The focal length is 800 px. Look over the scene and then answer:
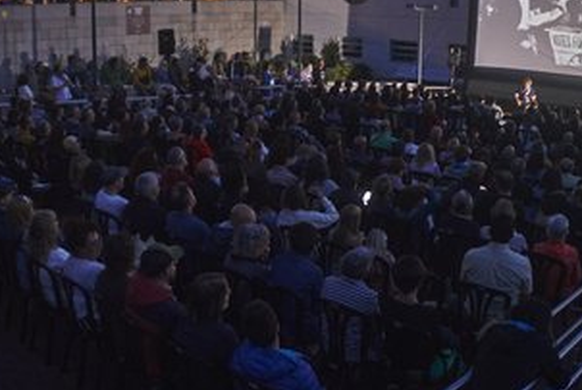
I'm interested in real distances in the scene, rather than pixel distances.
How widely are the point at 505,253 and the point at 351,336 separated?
4.78 ft

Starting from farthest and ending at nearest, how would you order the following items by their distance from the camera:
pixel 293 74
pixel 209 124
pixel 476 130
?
1. pixel 293 74
2. pixel 476 130
3. pixel 209 124

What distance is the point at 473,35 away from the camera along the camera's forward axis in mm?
24548

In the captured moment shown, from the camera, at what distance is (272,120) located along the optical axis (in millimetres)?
15828

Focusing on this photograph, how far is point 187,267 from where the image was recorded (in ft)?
24.6

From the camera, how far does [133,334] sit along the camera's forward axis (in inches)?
225

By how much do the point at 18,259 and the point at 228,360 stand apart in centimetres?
301

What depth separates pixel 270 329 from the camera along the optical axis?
476 centimetres

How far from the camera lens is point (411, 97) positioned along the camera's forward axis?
21.0 metres

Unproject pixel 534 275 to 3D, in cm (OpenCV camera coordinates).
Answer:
(215, 70, 722)

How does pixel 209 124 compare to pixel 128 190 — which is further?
pixel 209 124

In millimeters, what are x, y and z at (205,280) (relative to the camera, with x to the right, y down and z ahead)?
(-565, 560, 5278)

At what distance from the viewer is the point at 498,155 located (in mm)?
12239

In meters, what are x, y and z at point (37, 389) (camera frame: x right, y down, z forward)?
(-2.05, 1.56, 6.51)

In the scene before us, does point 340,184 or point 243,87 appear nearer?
point 340,184

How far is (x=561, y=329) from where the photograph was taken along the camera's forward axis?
26.5 feet

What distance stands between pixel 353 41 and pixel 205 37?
253 inches

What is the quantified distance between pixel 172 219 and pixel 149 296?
6.73ft

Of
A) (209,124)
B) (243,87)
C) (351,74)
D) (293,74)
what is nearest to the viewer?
(209,124)

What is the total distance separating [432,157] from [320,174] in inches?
96.4

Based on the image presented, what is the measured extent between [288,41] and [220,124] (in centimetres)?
2222

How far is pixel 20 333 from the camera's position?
754cm

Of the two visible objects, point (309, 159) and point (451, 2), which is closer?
point (309, 159)
